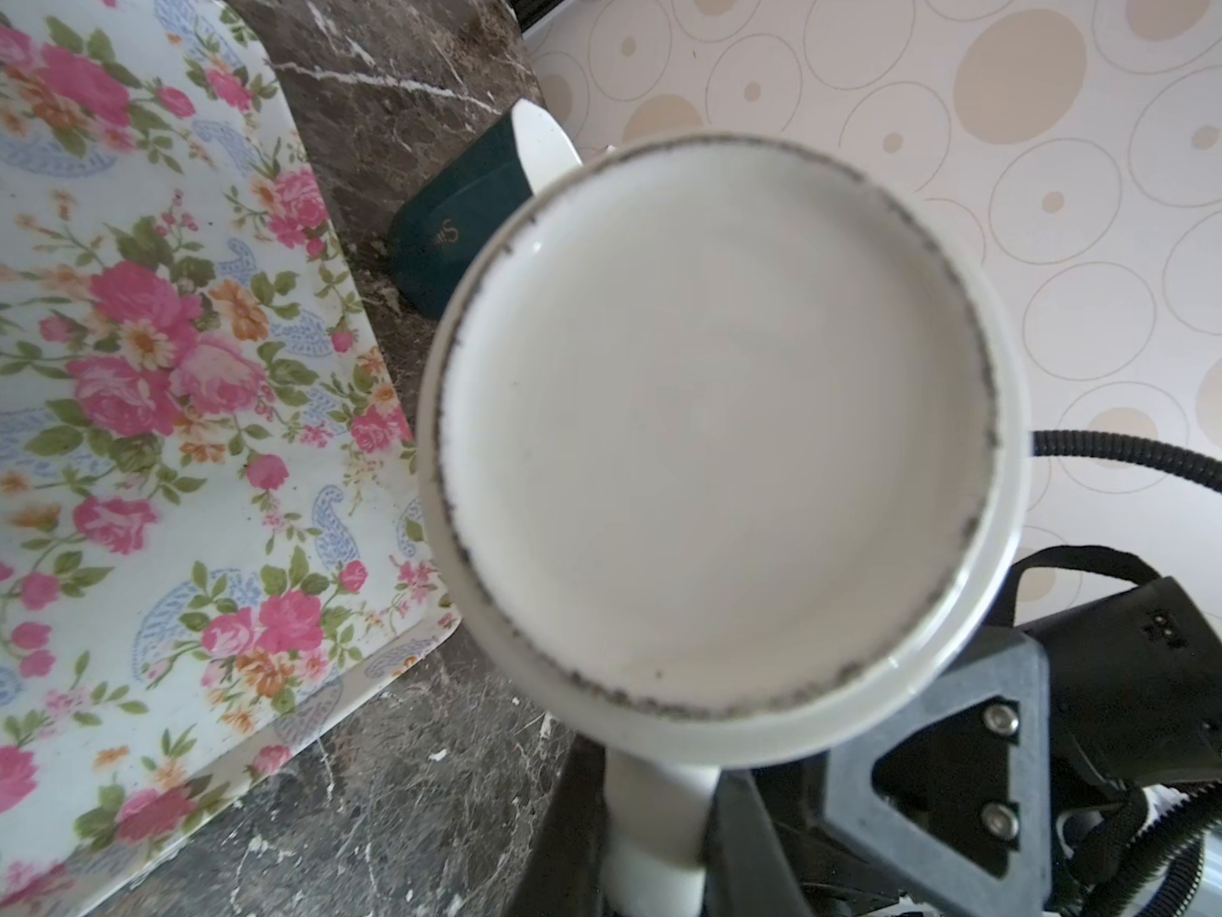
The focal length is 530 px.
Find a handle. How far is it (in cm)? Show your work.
Position in the image: (657, 797)
Endpoints: (608, 833), (702, 845)
Apparent size = √((702 - 608)² + (845 - 833)²) = 95 px
Physical size ≈ 1.2 cm
Distance from the camera = focal length × physical size / apparent size = 530 × 1.2 / 95 = 6.7 cm
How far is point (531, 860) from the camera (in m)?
0.060
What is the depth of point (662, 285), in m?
0.063
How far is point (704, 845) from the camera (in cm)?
6.5
